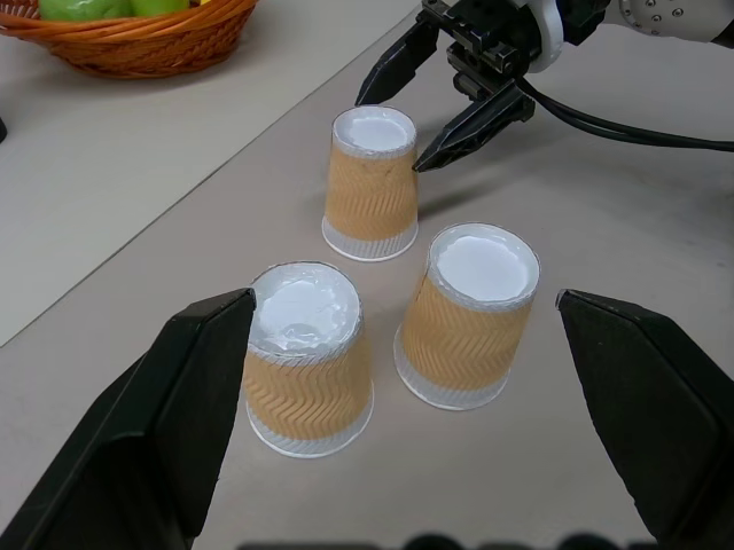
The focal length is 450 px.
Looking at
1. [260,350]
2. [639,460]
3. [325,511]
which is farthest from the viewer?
[325,511]

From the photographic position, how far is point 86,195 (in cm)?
35.1

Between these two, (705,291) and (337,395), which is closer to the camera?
(337,395)

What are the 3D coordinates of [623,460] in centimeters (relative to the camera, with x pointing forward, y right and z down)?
(7.9, 4.5, 3.2)

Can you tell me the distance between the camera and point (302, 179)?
0.37 metres

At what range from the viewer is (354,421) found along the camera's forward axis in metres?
0.23

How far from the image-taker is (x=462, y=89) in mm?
316

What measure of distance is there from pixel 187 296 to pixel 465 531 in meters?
0.21

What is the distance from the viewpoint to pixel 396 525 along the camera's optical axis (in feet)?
0.69

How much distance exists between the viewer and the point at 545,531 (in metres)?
0.21

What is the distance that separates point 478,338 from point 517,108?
0.16m

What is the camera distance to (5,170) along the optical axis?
367mm

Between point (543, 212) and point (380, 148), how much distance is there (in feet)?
0.48

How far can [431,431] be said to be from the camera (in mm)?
238

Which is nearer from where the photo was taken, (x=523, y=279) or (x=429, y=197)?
(x=523, y=279)

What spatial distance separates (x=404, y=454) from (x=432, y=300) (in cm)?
8.2

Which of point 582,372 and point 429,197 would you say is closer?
point 582,372

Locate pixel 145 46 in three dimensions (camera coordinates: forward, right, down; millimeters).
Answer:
(414, -206, -215)

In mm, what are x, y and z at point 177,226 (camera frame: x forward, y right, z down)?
(331, -139, -38)

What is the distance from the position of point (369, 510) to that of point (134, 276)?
0.21m

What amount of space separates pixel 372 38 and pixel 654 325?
534mm

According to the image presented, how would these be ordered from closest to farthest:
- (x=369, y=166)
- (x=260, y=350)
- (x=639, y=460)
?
(x=639, y=460)
(x=260, y=350)
(x=369, y=166)

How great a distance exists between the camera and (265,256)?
31.3 centimetres
